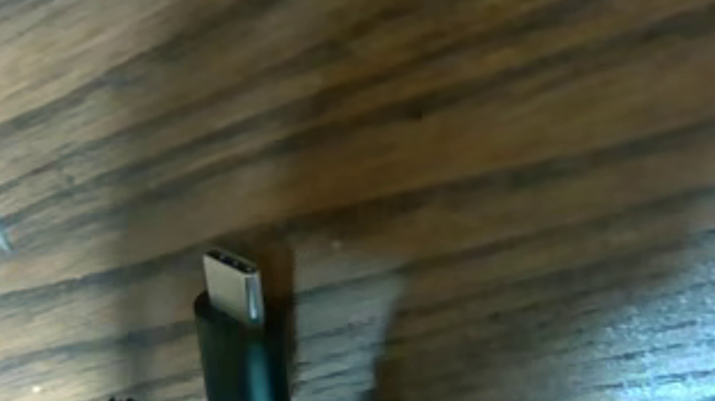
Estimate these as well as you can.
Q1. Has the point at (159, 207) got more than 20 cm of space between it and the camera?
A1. no

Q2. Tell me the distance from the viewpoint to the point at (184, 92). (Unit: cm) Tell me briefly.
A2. Depth: 8.1 cm.

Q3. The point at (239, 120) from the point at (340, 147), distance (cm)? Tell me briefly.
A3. Roughly 1.2 cm.

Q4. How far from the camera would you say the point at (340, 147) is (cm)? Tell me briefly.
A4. Somewhere near 8.1 cm.

